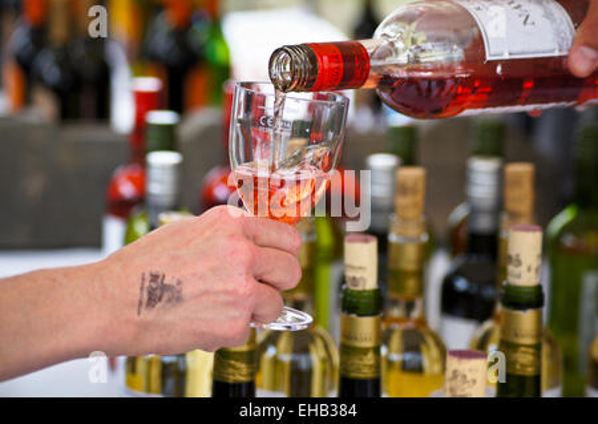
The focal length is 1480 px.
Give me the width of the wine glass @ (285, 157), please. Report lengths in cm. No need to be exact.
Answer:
7 cm
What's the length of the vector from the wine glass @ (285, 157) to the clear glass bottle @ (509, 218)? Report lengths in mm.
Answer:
331 mm
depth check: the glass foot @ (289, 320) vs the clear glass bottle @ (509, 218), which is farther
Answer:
the clear glass bottle
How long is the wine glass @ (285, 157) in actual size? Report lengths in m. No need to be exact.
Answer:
0.16 m
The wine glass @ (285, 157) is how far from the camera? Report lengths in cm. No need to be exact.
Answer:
100 cm
